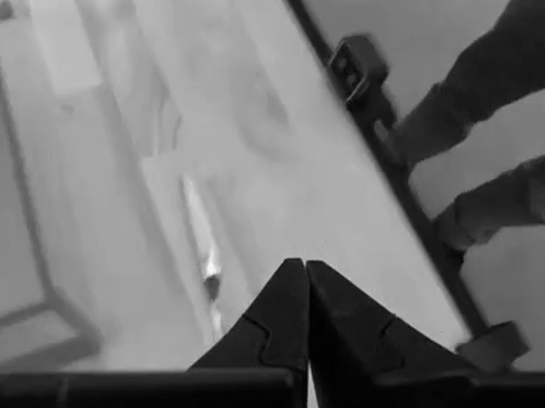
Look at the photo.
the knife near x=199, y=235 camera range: 0.359 m.
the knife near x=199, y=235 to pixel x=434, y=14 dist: 1.672 m.
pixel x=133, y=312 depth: 0.328 m.
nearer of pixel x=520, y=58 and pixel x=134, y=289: Pixel x=134, y=289.
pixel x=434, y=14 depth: 1.713 m.
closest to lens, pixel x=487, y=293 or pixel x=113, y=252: Pixel x=113, y=252.
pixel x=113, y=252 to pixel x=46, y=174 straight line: 0.084 m.
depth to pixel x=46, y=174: 0.355 m.
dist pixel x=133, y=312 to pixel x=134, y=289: 0.016 m.
